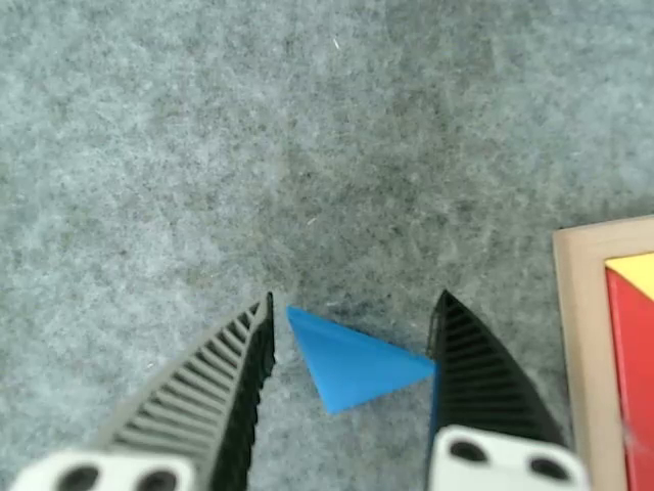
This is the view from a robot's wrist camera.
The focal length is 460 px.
Work out how far the point at column 489, row 386 is from the camera's viewpoint.
~9.0 cm
Checking: how far is the point at column 19, row 399 from my camera right now?
~13.5 cm
What's the depth to the blue triangle located at column 353, row 362?
~13.0 cm
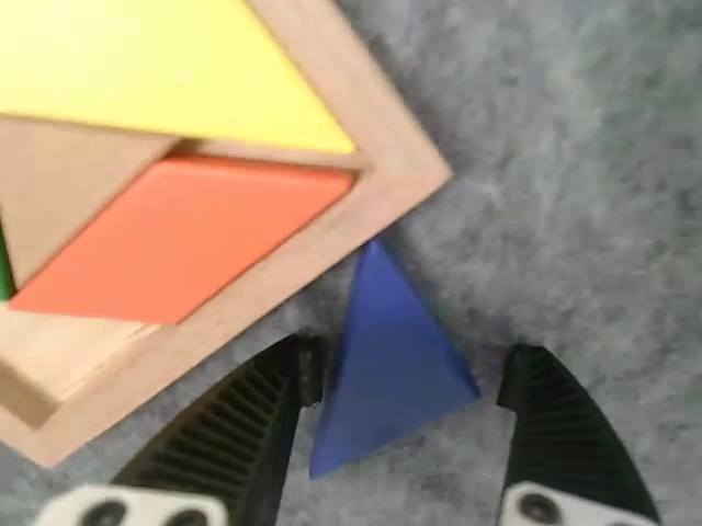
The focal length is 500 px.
Work out how far the darker blue triangle located at column 386, row 363 is from the camera's viewpoint.
~11.4 cm
Checking: how far is the point at column 521, row 35 from my camera right now?
~9.0 cm
What's the depth to the point at column 181, row 21?
~8.3 cm
